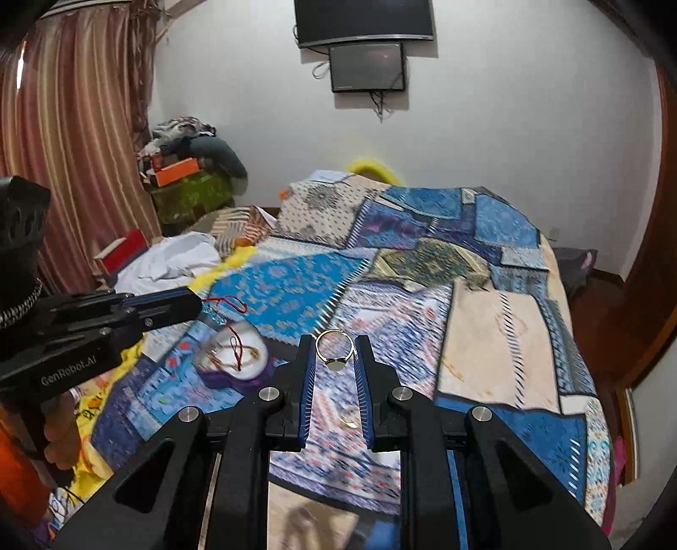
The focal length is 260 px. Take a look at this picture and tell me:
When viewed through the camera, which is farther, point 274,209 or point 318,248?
point 274,209

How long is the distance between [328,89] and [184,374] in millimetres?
1521

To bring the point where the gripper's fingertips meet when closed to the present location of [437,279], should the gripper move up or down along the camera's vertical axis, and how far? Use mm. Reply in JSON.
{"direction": "up", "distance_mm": 39}

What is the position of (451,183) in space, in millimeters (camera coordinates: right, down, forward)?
(699, -554, 1316)

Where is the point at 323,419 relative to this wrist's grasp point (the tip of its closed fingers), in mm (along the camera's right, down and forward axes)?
(-7, 91, 86)

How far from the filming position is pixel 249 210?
1114 millimetres

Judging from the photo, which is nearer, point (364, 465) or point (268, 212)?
point (364, 465)

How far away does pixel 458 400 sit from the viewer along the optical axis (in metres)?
0.21

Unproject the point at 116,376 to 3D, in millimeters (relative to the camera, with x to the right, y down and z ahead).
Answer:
(-376, 169, 323)

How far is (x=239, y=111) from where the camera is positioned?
55.68 inches

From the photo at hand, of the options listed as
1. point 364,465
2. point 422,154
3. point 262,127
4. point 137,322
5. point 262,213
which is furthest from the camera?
point 262,127

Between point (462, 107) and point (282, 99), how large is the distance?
104.8cm

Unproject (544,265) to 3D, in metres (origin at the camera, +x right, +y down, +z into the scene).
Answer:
(0.504, -0.034, 0.460)

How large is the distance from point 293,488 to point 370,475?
60 millimetres

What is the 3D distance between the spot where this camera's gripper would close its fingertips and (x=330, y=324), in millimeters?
236

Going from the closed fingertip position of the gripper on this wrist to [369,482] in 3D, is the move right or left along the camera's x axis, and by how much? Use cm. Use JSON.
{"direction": "right", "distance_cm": 2.9}

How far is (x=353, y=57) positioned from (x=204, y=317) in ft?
4.55

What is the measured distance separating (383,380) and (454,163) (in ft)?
4.92

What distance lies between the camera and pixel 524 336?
0.28 m

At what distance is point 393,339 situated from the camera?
0.28 meters

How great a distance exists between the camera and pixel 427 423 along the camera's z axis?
6.3 cm

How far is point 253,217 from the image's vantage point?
3.623ft

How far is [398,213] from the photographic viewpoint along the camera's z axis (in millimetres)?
701

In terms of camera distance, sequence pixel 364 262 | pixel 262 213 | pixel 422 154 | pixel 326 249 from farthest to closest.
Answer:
pixel 422 154
pixel 262 213
pixel 326 249
pixel 364 262

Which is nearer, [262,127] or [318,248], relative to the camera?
[318,248]

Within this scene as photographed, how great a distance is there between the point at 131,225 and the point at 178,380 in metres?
1.75

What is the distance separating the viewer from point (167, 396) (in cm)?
26.7
